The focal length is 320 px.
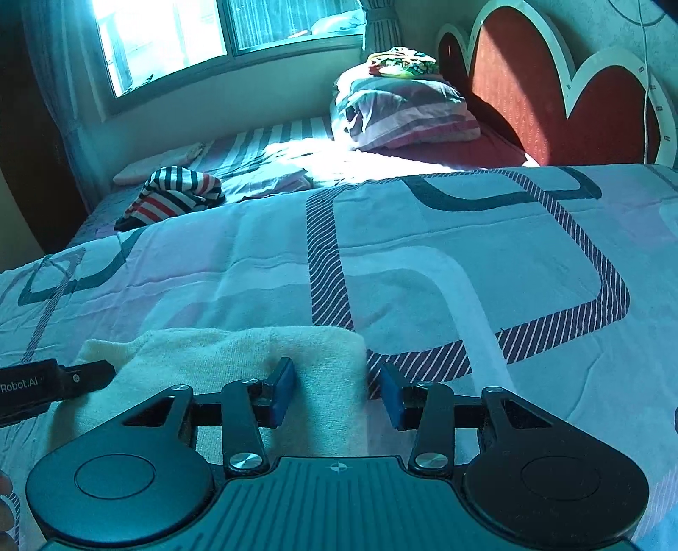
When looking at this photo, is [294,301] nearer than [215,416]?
No

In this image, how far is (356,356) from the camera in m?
0.140

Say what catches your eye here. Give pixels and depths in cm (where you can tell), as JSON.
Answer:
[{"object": "cloth", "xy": [203, 360], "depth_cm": 14.7}, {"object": "striped garment", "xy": [173, 195], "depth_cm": 72.1}, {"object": "window", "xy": [169, 33]}, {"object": "red headboard", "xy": [529, 98], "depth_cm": 77.6}]

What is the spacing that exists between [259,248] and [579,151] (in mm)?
926

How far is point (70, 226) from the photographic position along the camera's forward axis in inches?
62.65

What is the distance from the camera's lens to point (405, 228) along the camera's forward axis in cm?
25.8

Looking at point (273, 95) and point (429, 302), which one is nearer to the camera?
point (429, 302)

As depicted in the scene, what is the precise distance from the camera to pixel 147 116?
1.394 metres

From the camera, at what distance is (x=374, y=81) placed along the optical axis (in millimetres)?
1005

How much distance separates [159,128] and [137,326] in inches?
71.90

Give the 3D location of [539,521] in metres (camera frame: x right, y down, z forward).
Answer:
(0.033, 0.038, 0.034)

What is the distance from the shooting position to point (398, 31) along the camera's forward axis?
1198 mm

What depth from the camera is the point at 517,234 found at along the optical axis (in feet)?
0.762

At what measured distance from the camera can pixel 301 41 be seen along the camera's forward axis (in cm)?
130.5

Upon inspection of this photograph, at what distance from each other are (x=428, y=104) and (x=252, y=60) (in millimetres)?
1078

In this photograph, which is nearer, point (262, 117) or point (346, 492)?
point (346, 492)

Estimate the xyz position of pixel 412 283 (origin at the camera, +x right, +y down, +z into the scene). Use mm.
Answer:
(50, -6, 212)

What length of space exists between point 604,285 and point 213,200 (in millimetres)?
882
